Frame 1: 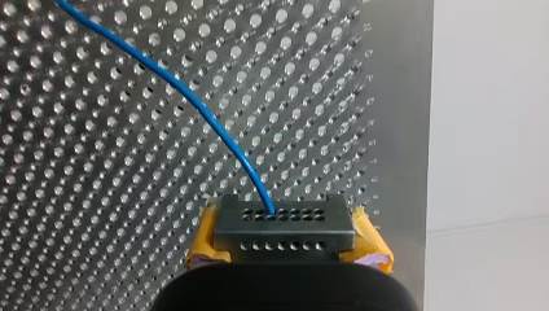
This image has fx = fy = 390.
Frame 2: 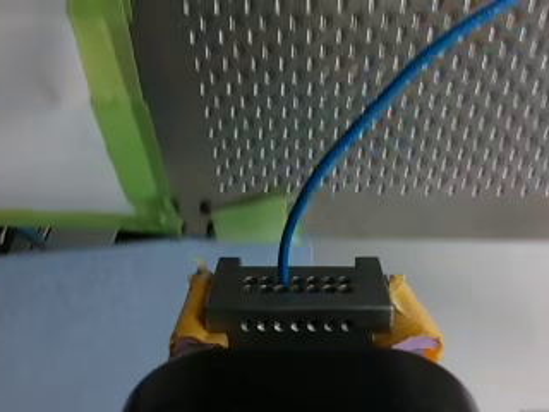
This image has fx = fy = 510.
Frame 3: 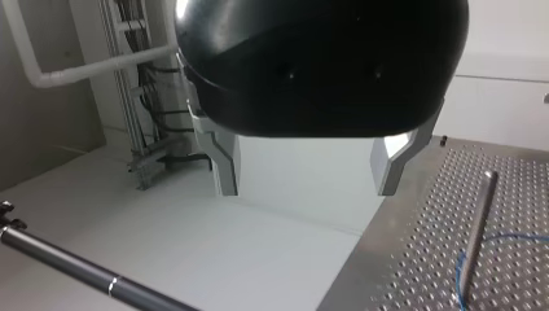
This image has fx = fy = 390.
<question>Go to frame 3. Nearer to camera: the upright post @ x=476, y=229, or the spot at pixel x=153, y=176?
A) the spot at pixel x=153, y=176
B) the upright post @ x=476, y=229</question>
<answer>B)</answer>
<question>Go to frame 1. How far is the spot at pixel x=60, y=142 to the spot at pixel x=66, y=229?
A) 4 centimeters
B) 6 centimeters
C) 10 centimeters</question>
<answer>C)</answer>
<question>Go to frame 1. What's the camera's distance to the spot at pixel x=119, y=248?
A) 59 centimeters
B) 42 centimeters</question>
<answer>B)</answer>
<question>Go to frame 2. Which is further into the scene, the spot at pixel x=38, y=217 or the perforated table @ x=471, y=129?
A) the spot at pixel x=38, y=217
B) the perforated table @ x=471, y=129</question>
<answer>A)</answer>
